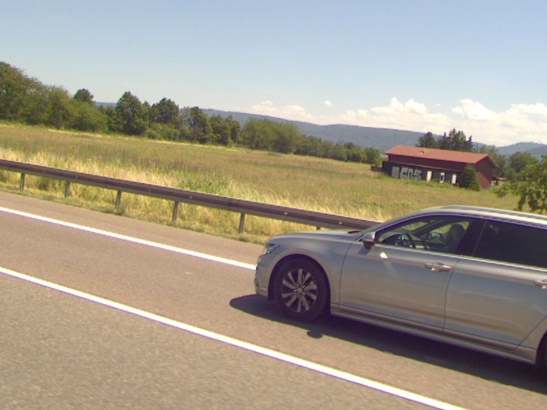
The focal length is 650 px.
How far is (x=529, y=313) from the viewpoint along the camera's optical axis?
5675 millimetres

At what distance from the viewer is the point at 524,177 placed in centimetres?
2023

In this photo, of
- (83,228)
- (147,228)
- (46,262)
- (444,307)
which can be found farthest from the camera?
(147,228)

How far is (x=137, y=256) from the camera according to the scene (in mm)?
10052

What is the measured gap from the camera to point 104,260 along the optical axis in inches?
368

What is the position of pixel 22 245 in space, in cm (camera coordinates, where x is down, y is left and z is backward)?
(57, 370, -972)

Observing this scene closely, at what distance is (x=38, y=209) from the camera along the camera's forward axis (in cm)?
1517

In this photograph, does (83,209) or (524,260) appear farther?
(83,209)

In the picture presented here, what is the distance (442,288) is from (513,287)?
635mm

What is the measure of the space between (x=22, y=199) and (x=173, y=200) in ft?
14.3

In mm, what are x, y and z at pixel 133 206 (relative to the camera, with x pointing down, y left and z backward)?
(44, 4172, -19496)

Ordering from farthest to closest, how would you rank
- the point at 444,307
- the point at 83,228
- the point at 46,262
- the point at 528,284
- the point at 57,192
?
the point at 57,192
the point at 83,228
the point at 46,262
the point at 444,307
the point at 528,284

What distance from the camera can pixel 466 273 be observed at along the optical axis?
598 centimetres

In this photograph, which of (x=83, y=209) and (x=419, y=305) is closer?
(x=419, y=305)

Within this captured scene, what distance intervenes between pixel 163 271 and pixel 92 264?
3.12 ft

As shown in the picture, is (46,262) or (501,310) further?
(46,262)

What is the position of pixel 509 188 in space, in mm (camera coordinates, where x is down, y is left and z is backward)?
(-488, -7403, -20343)

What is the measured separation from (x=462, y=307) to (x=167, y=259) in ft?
17.6

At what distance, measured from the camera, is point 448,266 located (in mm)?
6151

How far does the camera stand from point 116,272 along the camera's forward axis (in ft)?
27.8

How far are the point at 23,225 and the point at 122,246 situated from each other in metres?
2.22

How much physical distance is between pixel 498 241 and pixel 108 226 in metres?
8.68

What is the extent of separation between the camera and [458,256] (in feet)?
20.0
